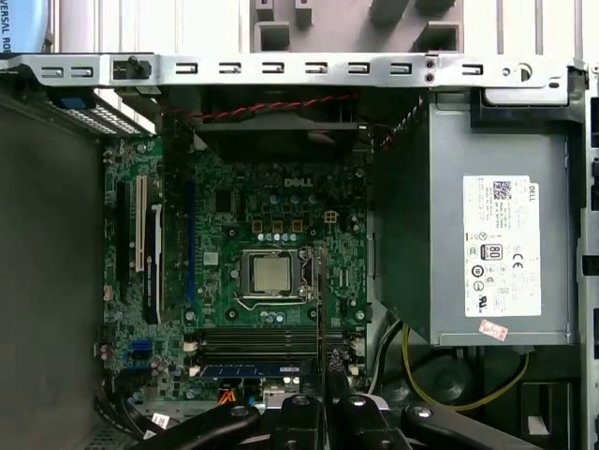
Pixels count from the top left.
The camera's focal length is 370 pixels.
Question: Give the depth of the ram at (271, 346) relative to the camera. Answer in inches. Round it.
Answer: The distance between the lens and the ram at (271, 346) is 13 in.

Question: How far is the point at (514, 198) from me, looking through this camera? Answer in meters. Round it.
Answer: Relative to the camera, the point at (514, 198) sits at a depth of 0.20 m.

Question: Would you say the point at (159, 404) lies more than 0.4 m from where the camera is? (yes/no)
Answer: No.

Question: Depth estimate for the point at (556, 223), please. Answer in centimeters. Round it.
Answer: From the lens, the point at (556, 223) is about 20 cm away.

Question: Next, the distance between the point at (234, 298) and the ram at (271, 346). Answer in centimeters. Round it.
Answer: The point at (234, 298) and the ram at (271, 346) are 6 cm apart.

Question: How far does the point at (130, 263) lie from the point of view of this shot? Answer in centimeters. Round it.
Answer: The camera is separated from the point at (130, 263) by 33 cm.

